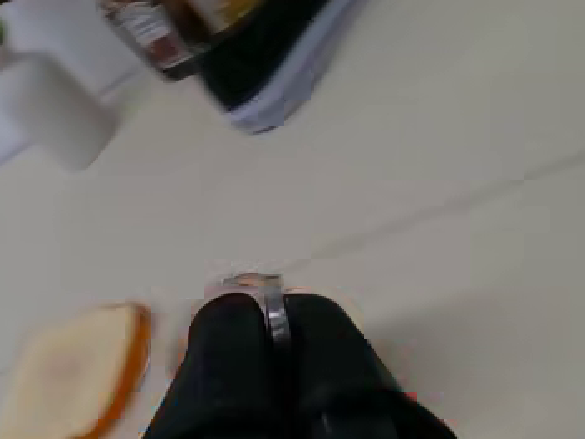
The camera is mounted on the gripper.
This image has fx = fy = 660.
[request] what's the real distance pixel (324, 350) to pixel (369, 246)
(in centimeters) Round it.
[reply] 26cm.
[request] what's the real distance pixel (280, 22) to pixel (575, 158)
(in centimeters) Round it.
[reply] 23cm.
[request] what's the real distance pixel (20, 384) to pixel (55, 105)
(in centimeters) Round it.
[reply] 29cm.
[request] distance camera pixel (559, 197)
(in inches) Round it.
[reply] 11in.
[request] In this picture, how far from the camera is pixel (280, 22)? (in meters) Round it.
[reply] 0.46m.
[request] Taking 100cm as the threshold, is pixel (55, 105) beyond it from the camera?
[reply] No.
